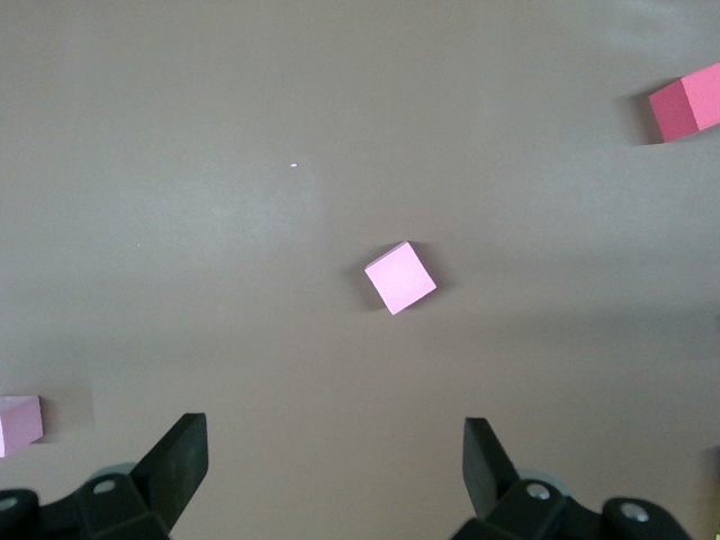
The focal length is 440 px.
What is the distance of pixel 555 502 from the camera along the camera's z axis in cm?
10.0

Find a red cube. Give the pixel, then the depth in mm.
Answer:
[686, 104], 465 mm

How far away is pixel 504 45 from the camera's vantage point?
523 mm

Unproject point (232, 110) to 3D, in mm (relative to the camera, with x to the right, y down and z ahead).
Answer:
(-167, -209, 553)

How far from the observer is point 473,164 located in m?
0.539

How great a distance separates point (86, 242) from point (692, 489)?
86.3 centimetres

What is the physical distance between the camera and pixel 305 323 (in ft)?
1.884

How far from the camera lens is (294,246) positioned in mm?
565

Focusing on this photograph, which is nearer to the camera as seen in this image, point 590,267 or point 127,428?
point 590,267

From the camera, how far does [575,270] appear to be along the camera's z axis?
21.38 inches

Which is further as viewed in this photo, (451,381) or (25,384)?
(25,384)

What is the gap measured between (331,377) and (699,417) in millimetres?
473

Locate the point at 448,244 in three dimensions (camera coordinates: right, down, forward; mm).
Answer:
(107, -38, 551)

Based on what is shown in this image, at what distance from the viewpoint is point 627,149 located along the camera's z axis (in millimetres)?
525

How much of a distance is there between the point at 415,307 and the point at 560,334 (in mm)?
187

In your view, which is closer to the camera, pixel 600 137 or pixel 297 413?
pixel 600 137

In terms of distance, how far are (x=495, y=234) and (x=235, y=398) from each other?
406 millimetres

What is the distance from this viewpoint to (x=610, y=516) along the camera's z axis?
0.313 ft
